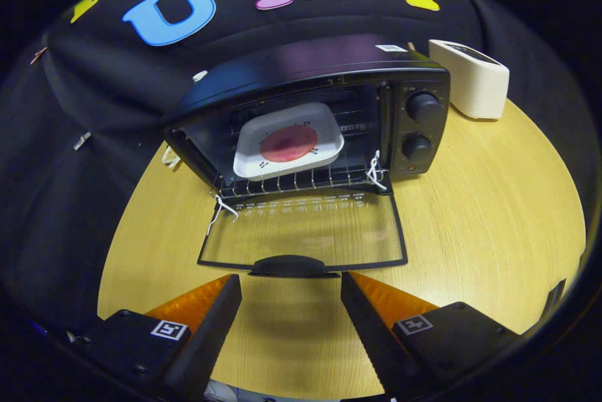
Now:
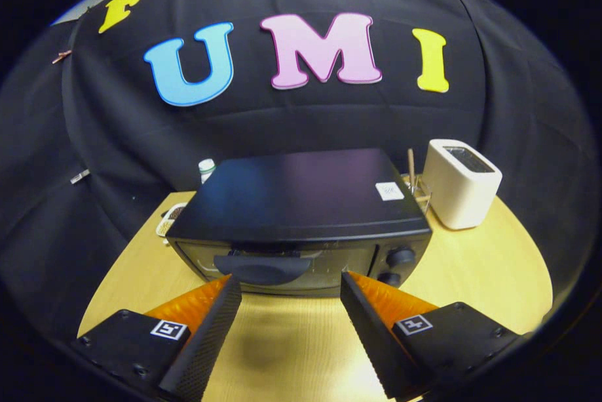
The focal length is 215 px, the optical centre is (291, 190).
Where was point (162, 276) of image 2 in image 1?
[170, 203]
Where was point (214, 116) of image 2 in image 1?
[204, 44]
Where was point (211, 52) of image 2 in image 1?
out of view
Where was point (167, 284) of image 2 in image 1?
[175, 209]
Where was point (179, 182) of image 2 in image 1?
hidden
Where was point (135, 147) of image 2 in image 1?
[130, 96]
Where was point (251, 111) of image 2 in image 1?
[240, 34]
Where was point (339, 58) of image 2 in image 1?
out of view
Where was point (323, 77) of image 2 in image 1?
out of view
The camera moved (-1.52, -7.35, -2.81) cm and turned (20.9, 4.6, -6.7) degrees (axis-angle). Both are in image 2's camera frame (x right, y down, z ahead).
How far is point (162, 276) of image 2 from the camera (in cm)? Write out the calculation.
Same point in image 1: (170, 203)
Lens distortion: too large to triangulate
Estimated depth ≈ 38.7 cm
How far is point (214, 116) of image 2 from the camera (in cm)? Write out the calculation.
Same point in image 1: (204, 44)
Lens distortion: too large to triangulate
Estimated depth ≈ 70.5 cm
